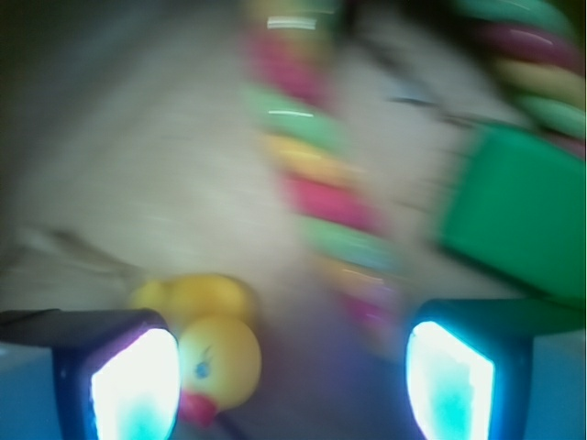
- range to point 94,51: 8.0 cm
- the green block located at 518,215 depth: 6.0 cm
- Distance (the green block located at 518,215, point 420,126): 3.3 cm
